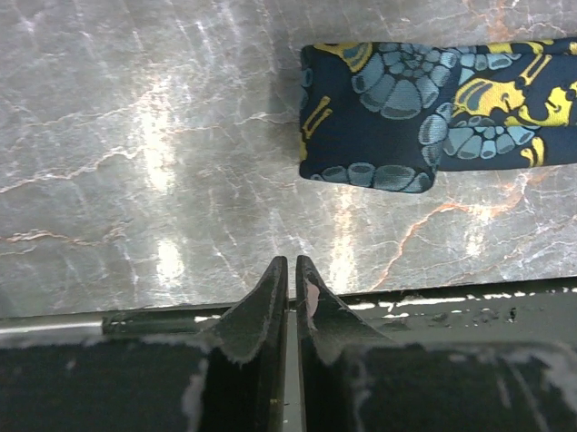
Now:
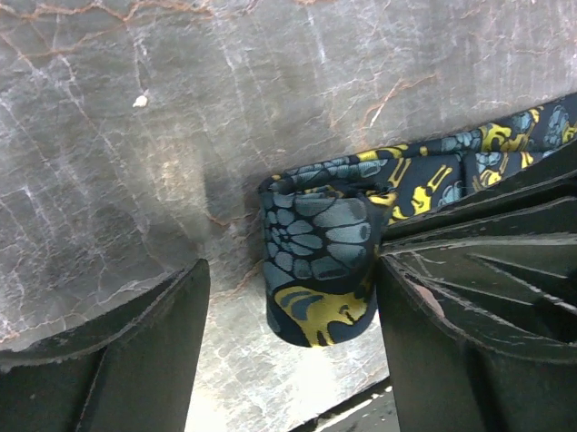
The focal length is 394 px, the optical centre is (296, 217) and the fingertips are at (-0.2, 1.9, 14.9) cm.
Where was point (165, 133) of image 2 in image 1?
out of view
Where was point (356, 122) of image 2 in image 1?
[495, 0]
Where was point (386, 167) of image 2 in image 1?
[520, 61]
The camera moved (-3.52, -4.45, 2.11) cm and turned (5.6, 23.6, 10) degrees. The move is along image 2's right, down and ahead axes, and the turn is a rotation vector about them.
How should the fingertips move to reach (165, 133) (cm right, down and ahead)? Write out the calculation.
In image 1: out of view, so can't triangulate
Estimated depth ≈ 13.9 cm
Right of the camera = (x − centre x) × depth / focal length = (165 − 296) × 13.9 / 394 = -4.6 cm
Down from the camera = (y − centre y) × depth / focal length = (133 − 217) × 13.9 / 394 = -3.0 cm
From the fingertips = (right, down, depth) − fingertips = (-4.6, -3.0, 13.9) − (-0.2, 1.9, 14.9) = (-4.4, -4.9, -1.0) cm
Is that point where the fingertips would close? no
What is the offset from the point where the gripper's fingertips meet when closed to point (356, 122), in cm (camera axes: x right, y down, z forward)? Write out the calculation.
In image 1: (495, 0)
Lens distortion: small
Without the rotation = (495, 0) rotated by (-5.6, -23.6, -10) degrees = (283, 51)
Parallax in x = 283 − 356 = -73 px
Pixels from centre = 283 − 296 = -13 px
Depth = (focal length × move right − pixels from centre × move ahead) / parallax = (394 × (-3.52) − (-13) × 2.11) / (-73) = (-1386.88 − (-27.43)) / (-73) = -1359.45 / (-73) = 18.6 cm
Right of the camera = (x − centre x) × depth / focal length = (356 − 296) × 18.6 / 394 = 2.8 cm
Down from the camera = (y − centre y) × depth / focal length = (122 − 217) × 18.6 / 394 = -4.5 cm
From the fingertips = (right, down, depth) − fingertips = (2.8, -4.5, 18.6) − (-0.2, 1.9, 14.9) = (3.0, -6.4, 3.7) cm
Is that point where the fingertips would close? no
